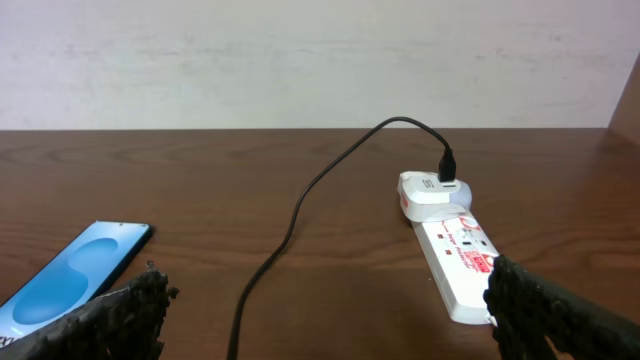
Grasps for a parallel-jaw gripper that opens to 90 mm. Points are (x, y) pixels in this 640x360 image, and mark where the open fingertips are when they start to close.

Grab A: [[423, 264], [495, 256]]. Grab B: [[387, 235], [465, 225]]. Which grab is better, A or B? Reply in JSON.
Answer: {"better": "A", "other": "slips"}

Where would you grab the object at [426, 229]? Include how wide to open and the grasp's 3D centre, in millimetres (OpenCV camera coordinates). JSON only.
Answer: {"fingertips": [[416, 244], [492, 234]], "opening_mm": 83, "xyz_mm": [138, 61, 322]}

